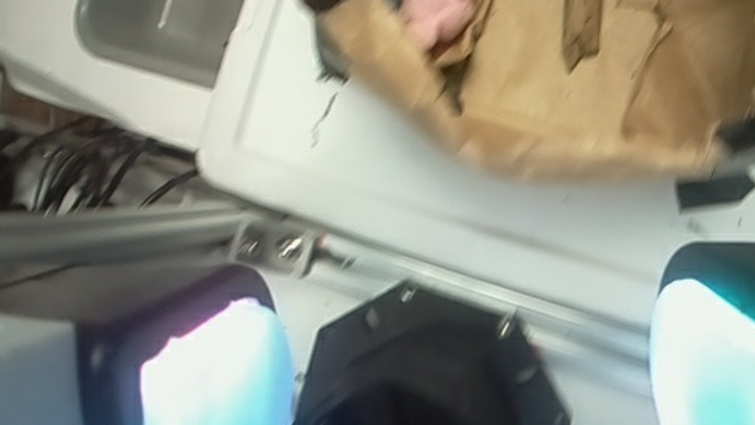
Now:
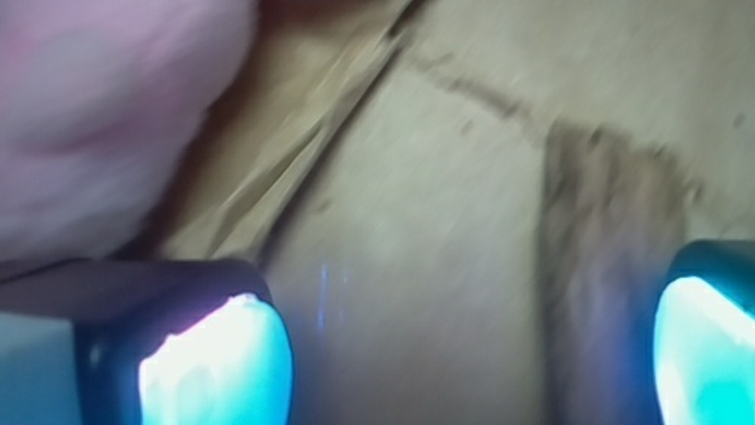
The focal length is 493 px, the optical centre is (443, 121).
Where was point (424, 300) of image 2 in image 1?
[527, 31]
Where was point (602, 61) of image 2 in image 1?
out of view
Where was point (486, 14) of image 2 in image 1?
out of view
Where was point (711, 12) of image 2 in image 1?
out of view
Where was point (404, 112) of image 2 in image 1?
out of view
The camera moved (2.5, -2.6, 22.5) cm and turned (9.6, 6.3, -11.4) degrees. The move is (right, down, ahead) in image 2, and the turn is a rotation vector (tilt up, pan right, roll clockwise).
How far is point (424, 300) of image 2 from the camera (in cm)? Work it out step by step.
In image 1: (527, 31)
Lens distortion: small
Corrected for the turn = (527, 31) rotated by (-9.6, -6.3, 11.4) degrees = (479, 127)
Shift in y = 127 - 300 = -173 px
Pixels from centre = 127 - 121 = 6 px
Depth = (focal length * move down - pixels from centre * move ahead) / shift = (493 * (-2.6) - 6 * 22.5) / (-173) = (-1281.8 - 135) / (-173) = -1416.8 / (-173) = 8.2 cm
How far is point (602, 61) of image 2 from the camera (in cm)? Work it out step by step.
In image 1: out of view, so can't triangulate
Depth by eye ~ 9.2 cm
